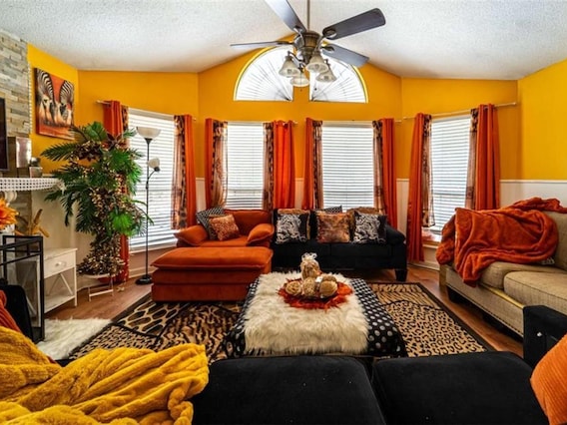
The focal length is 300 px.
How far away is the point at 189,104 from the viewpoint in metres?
4.46

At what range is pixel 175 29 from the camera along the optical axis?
3.36 metres

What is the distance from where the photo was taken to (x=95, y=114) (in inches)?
155

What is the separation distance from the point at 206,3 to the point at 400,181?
339cm

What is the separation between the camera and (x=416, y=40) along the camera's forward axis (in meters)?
3.47

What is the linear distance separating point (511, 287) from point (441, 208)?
220 cm

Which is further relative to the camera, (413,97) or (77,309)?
(413,97)

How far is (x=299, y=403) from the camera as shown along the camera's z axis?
1.05m

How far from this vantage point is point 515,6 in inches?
104

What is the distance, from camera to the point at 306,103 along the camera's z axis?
455 cm

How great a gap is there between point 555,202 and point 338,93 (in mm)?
3075

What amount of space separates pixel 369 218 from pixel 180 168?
2720 millimetres

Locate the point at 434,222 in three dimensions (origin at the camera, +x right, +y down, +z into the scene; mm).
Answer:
(2213, 153, 4300)

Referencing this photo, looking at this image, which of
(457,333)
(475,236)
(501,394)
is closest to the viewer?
(501,394)

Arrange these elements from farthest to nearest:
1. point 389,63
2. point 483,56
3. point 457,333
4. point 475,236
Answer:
1. point 389,63
2. point 483,56
3. point 475,236
4. point 457,333

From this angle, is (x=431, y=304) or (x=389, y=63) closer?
(x=431, y=304)

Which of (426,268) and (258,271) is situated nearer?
(258,271)

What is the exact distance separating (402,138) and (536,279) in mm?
2826

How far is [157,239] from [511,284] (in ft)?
13.4

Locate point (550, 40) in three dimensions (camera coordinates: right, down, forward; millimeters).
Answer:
(2739, -1765, 2984)

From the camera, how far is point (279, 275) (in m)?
2.55

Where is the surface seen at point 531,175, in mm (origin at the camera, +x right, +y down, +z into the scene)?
(3128, -471, 3674)

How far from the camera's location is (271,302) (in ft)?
6.59
